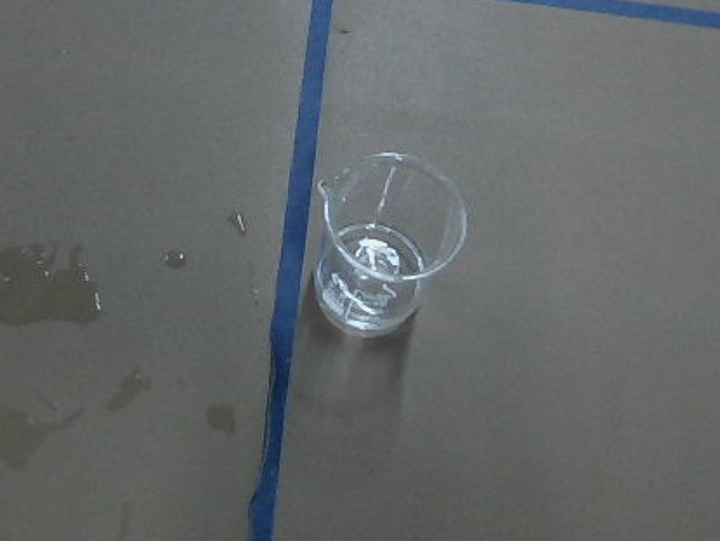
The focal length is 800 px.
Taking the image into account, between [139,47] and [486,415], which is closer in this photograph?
[486,415]

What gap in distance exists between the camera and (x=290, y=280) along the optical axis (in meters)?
0.326

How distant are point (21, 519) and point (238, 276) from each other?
0.395 ft

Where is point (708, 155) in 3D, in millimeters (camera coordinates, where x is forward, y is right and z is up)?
(383, 160, 53)

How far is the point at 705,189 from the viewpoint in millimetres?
375

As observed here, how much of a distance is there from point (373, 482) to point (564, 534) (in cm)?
7.3

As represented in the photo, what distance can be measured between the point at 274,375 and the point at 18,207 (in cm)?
12.7

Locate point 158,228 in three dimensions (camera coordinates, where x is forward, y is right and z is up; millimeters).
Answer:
(326, -83, 18)

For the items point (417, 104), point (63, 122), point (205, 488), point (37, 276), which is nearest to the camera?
point (205, 488)

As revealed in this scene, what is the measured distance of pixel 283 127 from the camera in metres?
0.354

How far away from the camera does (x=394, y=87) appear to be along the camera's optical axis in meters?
0.371

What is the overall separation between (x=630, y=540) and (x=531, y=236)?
12.6cm

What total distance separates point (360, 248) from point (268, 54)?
0.344ft

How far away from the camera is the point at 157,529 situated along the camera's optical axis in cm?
28.1

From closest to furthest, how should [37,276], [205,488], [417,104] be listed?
1. [205,488]
2. [37,276]
3. [417,104]

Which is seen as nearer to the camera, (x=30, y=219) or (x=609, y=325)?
(x=30, y=219)

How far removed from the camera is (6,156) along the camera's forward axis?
32.7 cm

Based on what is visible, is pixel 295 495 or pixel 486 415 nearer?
pixel 295 495

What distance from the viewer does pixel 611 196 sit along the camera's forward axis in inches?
14.41

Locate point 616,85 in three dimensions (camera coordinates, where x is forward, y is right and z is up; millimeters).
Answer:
(391, 121, 88)

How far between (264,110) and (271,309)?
9.5 centimetres

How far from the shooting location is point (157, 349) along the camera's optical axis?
0.306 meters

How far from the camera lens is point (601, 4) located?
1.343 feet
